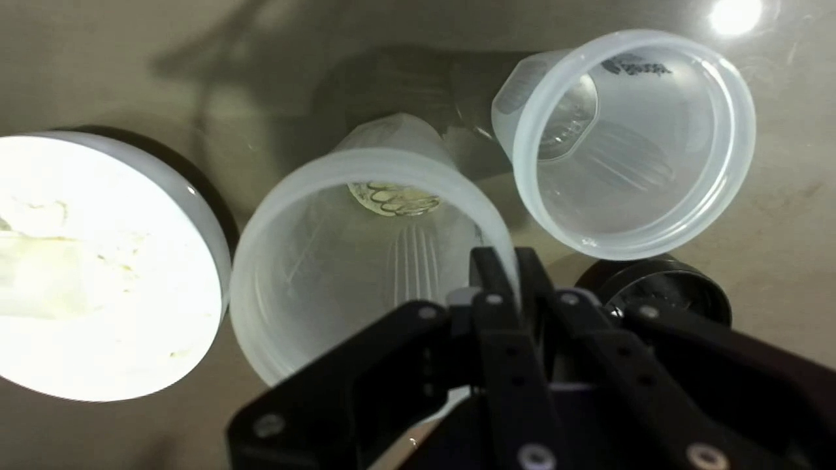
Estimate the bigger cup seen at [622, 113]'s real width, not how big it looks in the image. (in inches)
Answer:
about 3.7 inches
